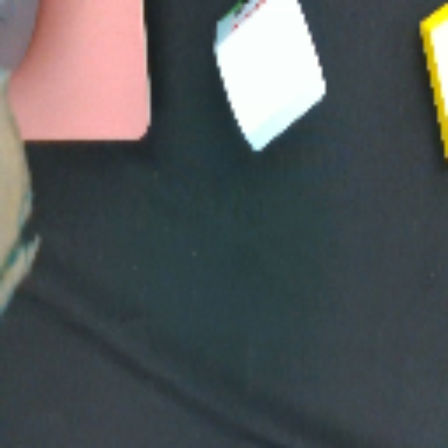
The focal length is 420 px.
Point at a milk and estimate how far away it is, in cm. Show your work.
Location: (271, 71)
Edges: (226, 84), (316, 54)
Size in pixels = sqrt((316 - 226)^2 + (84 - 54)^2) = 95 px
Real size: about 5.4 cm
Distance from the camera = focal length * real size / size in pixels = 420 * 5.4 / 95 = 23.9 cm
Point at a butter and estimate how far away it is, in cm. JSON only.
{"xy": [435, 61], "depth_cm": 30.4}
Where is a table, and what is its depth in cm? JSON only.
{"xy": [229, 299], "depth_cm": 37.1}
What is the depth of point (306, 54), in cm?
24.9
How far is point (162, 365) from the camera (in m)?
0.39
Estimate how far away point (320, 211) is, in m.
0.35
